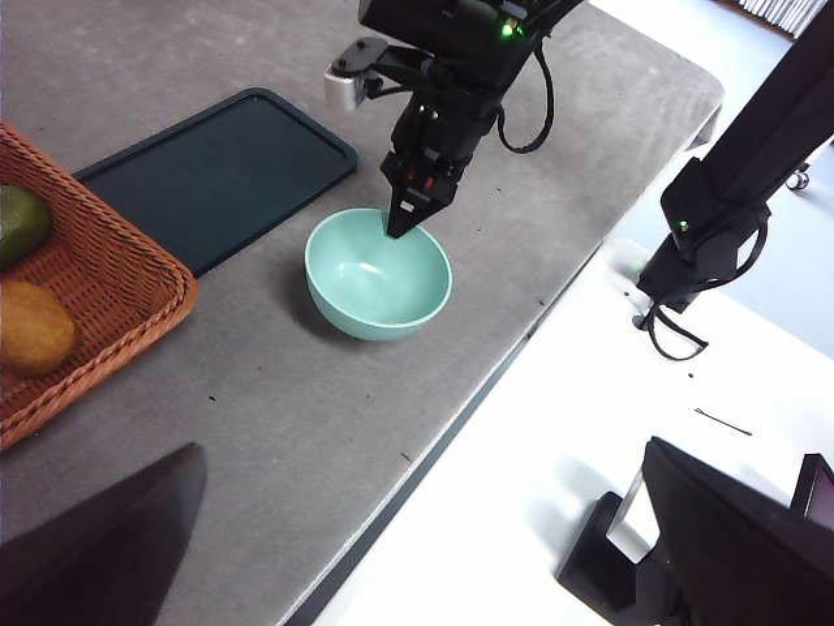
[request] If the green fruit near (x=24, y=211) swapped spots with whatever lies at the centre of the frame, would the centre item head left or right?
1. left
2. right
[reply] 1.
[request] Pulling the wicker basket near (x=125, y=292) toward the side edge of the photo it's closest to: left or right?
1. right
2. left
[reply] 2.
